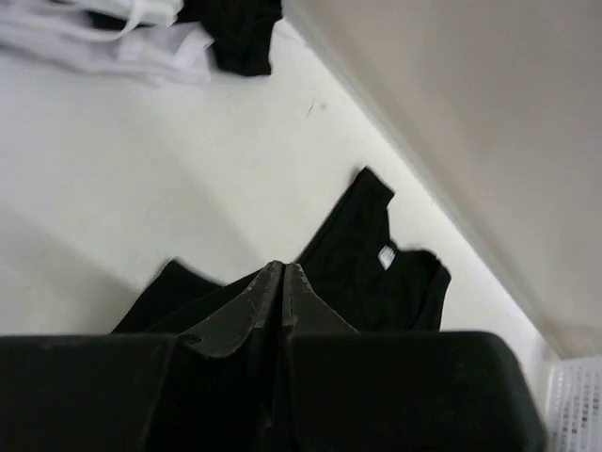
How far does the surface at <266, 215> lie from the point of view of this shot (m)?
0.354 m
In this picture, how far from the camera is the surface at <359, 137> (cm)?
44.8 cm
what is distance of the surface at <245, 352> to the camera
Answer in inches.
2.4 in
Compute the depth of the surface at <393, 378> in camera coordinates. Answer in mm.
31 mm
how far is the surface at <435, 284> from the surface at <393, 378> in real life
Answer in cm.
48.6 cm
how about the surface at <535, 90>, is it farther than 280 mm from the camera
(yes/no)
Yes
